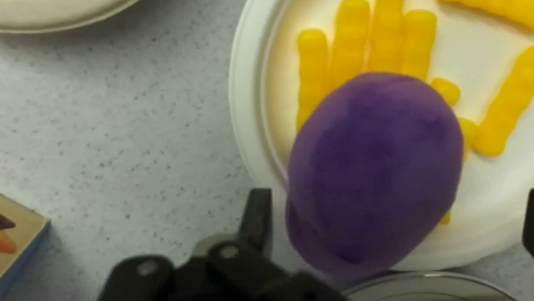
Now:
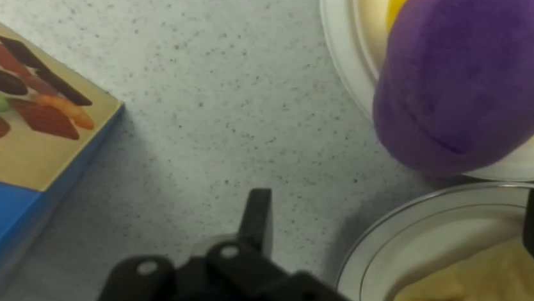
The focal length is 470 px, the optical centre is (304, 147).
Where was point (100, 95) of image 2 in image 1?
[25, 215]
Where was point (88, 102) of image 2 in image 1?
[11, 224]
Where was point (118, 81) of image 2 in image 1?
[44, 199]
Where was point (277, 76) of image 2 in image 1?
[200, 186]
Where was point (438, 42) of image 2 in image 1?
[326, 168]
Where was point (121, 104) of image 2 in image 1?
[47, 222]
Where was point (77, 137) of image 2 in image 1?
out of view
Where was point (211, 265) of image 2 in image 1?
on the gripper
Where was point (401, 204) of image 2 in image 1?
hidden
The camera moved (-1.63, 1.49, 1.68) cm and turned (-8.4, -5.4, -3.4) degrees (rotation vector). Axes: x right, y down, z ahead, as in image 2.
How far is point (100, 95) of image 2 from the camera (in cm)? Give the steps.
Same point in image 1: (25, 215)
Lens distortion: small
With the camera's turn undone = (25, 215) rotated by (8.4, 5.4, 3.4) degrees = (82, 130)
Parallax in y = 130 - 95 = 35 px
Pixels from centre = 130 - 147 = -17 px
Depth = (focal length · move down - pixels from centre · move ahead) / parallax = (470 · 1.49 - (-17) · 1.68) / 35 = (700.3 - (-28.56)) / 35 = 728.86 / 35 = 20.8 cm
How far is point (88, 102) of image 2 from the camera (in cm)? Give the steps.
Same point in image 1: (11, 224)
Lens distortion: small
With the camera's turn undone = (11, 224) rotated by (8.4, 5.4, 3.4) degrees = (70, 137)
Parallax in y = 137 - 102 = 35 px
Pixels from centre = 137 - 147 = -10 px
Depth = (focal length · move down - pixels from centre · move ahead) / parallax = (470 · 1.49 - (-10) · 1.68) / 35 = (700.3 - (-16.8)) / 35 = 717.1 / 35 = 20.5 cm
